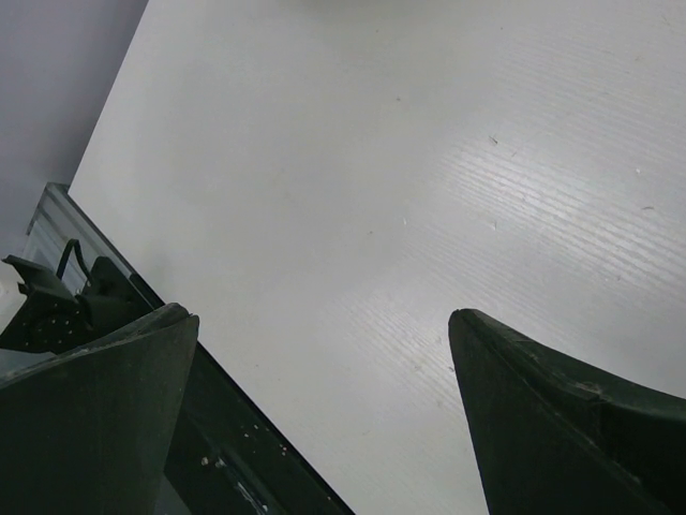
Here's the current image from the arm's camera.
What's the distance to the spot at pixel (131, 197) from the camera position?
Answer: 563 mm
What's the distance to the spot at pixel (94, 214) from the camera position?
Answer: 603 mm
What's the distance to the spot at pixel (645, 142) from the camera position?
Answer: 292 mm
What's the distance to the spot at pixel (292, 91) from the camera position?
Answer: 446 mm
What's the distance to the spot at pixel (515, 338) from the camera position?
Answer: 112 mm
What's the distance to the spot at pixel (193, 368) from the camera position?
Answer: 476 mm
